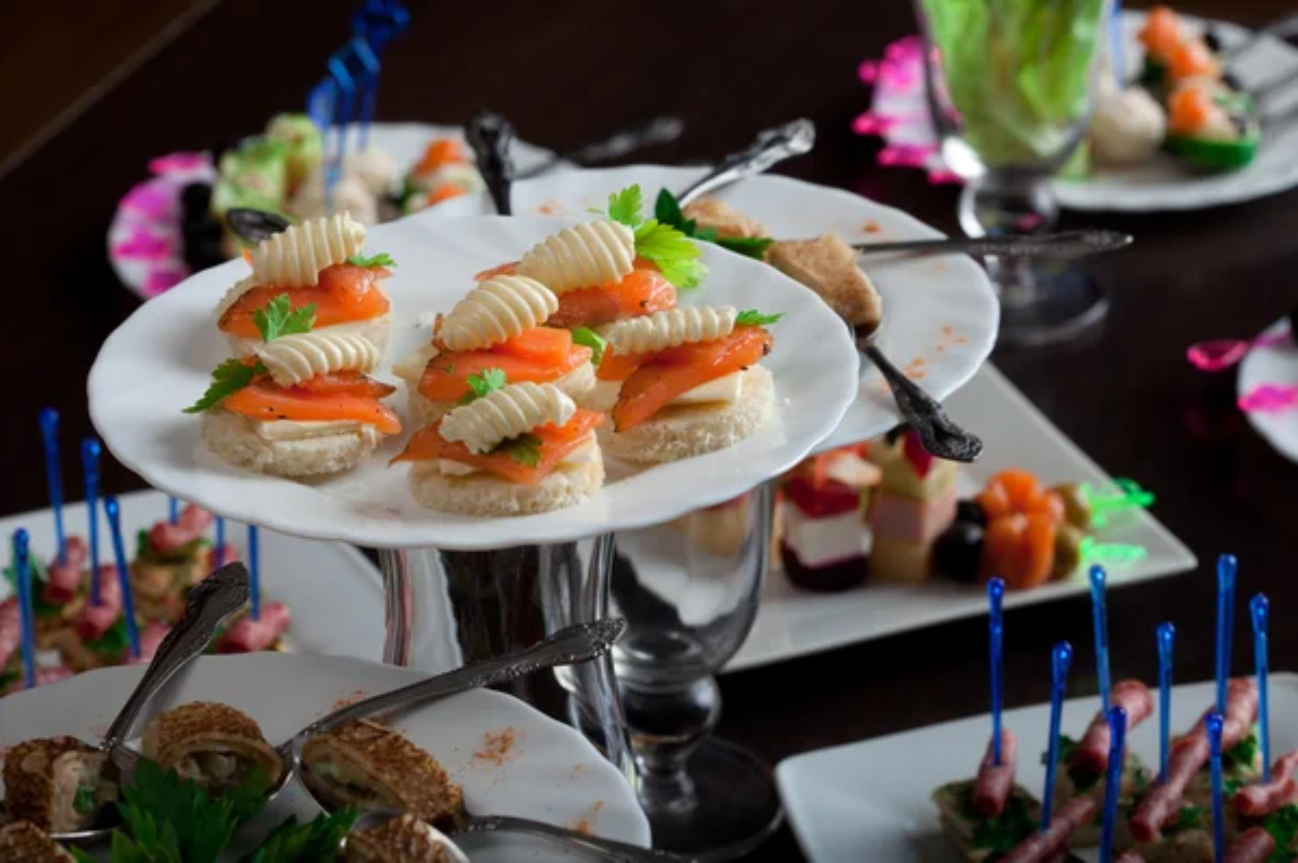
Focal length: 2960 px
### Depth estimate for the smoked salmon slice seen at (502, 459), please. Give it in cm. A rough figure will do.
90 cm

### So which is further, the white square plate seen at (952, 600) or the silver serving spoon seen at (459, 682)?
the white square plate

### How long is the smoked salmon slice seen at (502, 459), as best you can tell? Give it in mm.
60 mm

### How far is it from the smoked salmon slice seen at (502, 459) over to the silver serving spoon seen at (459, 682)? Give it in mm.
81 mm

